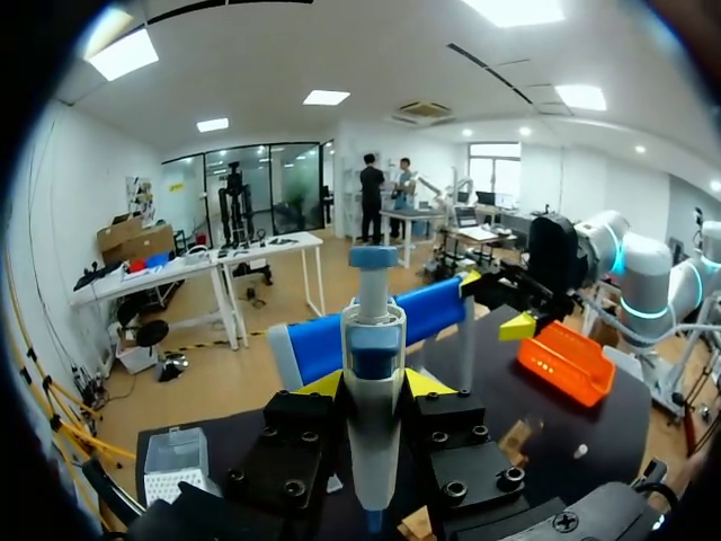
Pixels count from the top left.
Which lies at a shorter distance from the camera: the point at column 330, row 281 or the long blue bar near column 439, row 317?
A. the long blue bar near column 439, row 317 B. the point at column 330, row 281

A. the long blue bar near column 439, row 317

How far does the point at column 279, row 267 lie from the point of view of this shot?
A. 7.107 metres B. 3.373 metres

B. 3.373 metres

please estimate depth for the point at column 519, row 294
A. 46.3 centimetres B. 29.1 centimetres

B. 29.1 centimetres

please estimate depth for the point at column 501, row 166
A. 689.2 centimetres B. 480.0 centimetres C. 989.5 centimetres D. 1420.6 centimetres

B. 480.0 centimetres

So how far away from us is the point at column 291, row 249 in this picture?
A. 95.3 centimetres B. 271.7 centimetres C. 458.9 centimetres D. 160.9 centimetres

D. 160.9 centimetres

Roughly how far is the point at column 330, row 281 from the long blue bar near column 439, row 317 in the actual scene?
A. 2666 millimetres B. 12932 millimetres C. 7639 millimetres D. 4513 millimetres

A. 2666 millimetres

